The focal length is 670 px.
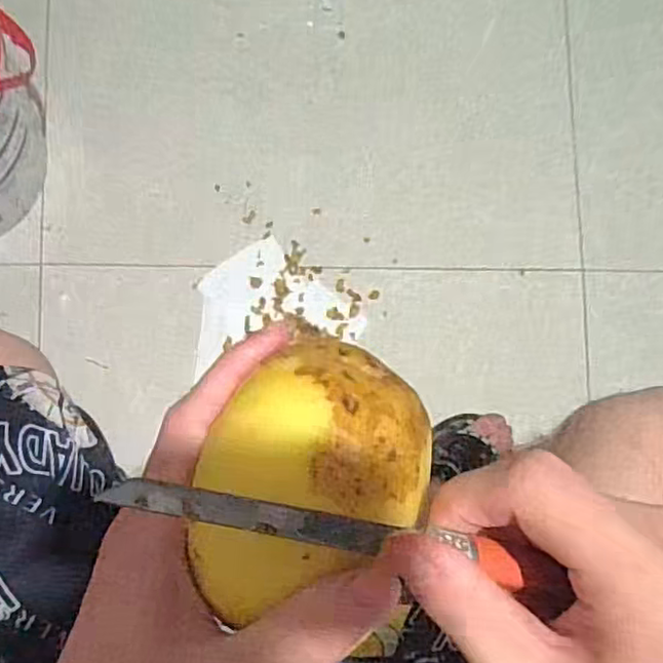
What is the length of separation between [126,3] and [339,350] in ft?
3.40

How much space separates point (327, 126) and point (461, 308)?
0.34m

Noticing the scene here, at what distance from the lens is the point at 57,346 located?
914 millimetres

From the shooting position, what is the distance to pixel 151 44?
107.8 cm

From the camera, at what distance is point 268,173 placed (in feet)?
3.45

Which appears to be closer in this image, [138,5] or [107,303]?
[107,303]

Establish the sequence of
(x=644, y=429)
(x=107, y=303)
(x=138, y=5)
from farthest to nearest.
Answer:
(x=138, y=5), (x=107, y=303), (x=644, y=429)

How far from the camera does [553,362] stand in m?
1.06

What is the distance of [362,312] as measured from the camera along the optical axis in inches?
40.38

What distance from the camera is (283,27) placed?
3.756 ft

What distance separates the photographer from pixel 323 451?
0.18 m

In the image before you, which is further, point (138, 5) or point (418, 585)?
point (138, 5)

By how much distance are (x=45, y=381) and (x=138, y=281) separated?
565mm

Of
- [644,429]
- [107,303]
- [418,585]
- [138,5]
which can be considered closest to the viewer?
[418,585]

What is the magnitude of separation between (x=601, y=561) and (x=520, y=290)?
3.078 feet

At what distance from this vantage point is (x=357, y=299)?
103.0cm

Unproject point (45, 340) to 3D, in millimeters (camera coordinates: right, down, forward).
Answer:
(-412, 17, 914)

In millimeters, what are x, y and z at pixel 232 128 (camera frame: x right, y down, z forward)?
(-160, -296, 1065)

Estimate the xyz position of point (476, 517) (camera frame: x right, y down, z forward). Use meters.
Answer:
(0.040, 0.054, 0.189)

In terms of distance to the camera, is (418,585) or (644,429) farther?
(644,429)

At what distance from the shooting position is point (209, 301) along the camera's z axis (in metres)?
0.98

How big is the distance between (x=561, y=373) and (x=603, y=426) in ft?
1.97

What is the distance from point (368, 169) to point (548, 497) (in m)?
0.94
